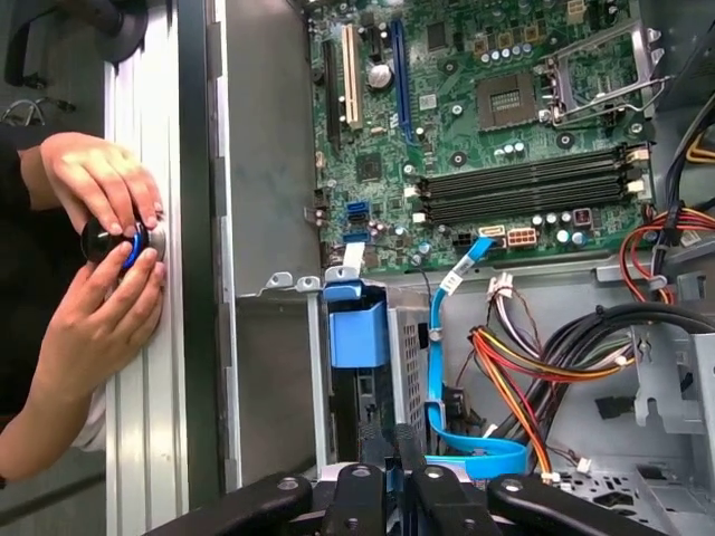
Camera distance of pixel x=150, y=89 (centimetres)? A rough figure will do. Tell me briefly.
Its depth is about 48 cm.
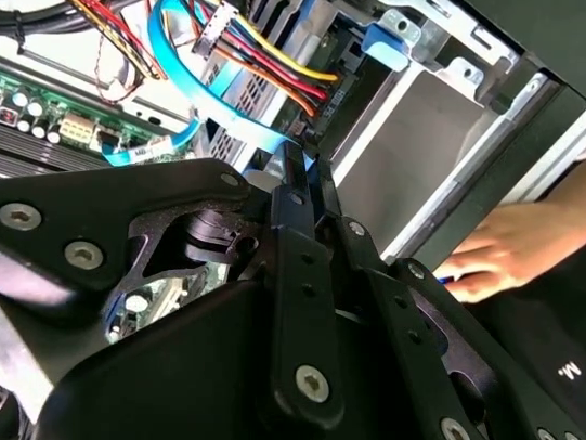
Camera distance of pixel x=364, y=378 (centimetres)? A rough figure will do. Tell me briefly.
Its depth is about 8 cm.
